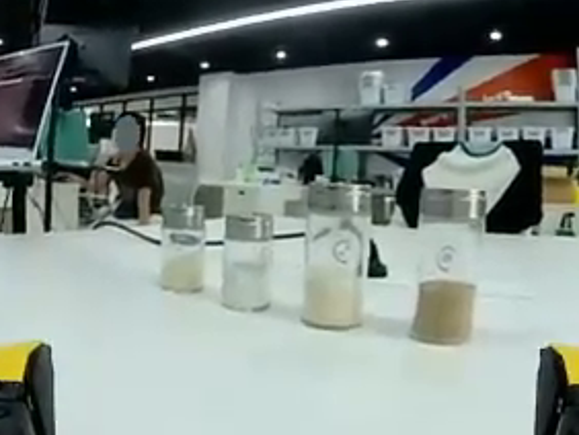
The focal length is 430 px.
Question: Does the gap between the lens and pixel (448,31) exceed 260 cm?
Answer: Yes.

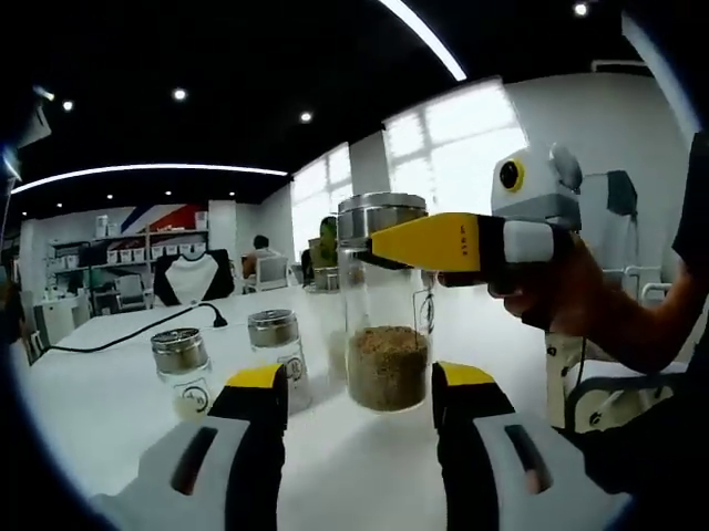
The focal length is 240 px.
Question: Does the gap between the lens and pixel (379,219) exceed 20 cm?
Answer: No.

